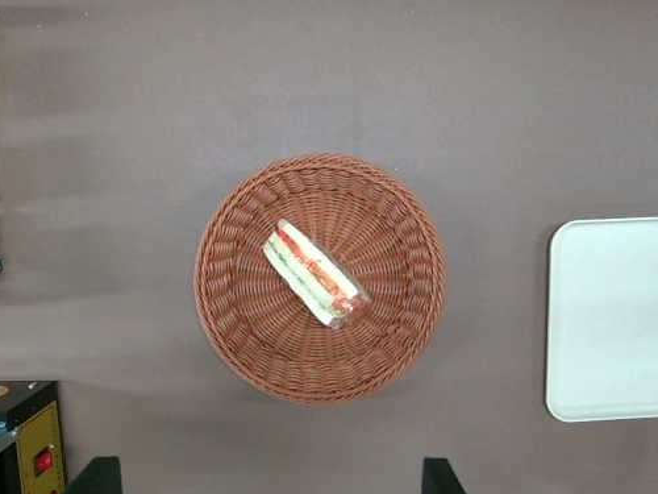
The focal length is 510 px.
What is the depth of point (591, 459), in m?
0.666
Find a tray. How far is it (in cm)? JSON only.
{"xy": [627, 323], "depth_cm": 63.7}
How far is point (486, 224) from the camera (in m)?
0.617
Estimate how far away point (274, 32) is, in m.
0.577
